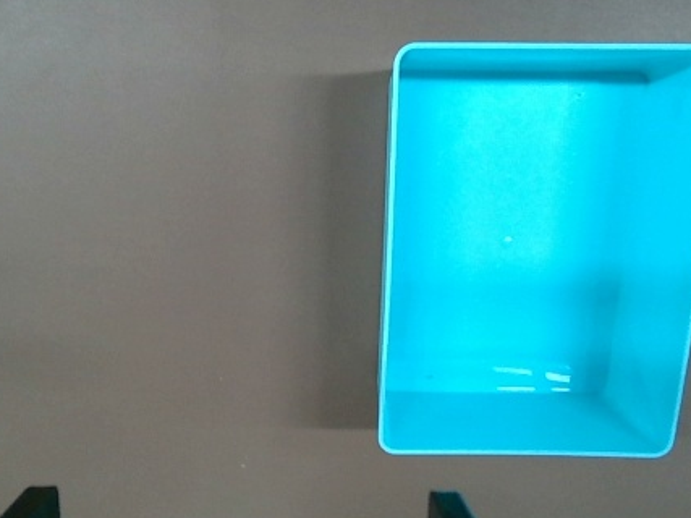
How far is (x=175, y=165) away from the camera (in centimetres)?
55.8

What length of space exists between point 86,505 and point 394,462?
0.323 metres

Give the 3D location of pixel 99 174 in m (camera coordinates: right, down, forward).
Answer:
(-0.224, -0.078, 0.555)

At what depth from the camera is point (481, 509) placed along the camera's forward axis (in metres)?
0.646

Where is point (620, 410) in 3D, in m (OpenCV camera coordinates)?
(0.248, 0.138, 0.584)

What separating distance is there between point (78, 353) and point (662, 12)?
608mm

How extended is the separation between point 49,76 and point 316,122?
24.0 centimetres

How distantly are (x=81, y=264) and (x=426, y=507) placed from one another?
0.421 m

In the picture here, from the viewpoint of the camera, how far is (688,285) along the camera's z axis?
49.6cm

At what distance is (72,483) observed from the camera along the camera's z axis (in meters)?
0.619

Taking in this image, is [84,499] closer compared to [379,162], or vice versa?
[379,162]

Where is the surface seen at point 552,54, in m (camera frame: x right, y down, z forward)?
(0.154, -0.154, 0.487)

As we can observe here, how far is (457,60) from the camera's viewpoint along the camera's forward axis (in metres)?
0.504

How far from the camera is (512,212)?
1.909 feet

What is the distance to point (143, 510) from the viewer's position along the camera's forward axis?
0.630 meters

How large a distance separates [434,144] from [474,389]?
9.34 inches

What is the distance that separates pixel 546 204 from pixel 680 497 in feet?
1.114

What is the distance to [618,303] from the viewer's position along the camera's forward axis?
60.2 centimetres

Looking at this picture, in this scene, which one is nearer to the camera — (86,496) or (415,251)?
(415,251)

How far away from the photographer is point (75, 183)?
55.6 centimetres

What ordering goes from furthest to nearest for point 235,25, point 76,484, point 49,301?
point 76,484, point 49,301, point 235,25

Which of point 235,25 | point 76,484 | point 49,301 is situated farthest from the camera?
point 76,484

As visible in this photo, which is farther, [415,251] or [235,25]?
[415,251]
